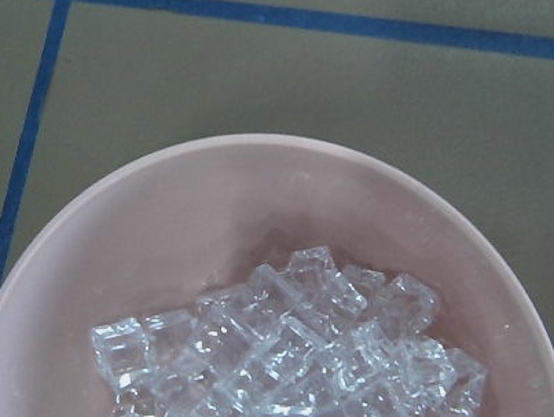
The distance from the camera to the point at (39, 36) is 14 in.
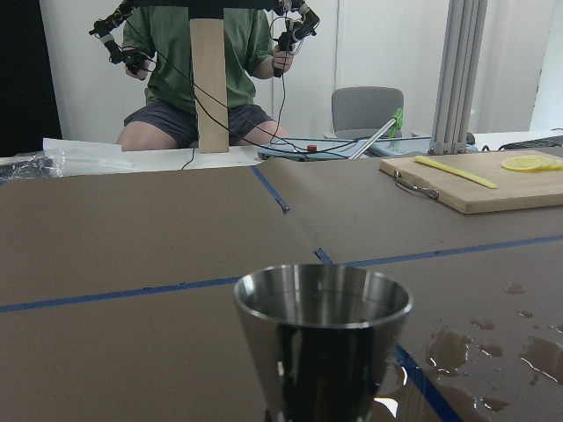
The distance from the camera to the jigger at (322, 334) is 6 in.
